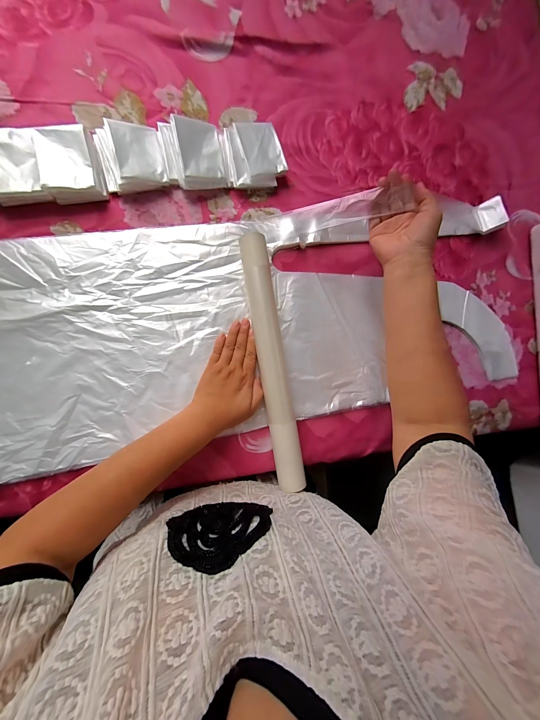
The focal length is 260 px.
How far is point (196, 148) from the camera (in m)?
0.355
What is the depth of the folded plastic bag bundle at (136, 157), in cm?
35.8
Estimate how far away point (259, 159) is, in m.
0.384
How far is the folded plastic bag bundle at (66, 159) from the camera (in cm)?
34.4
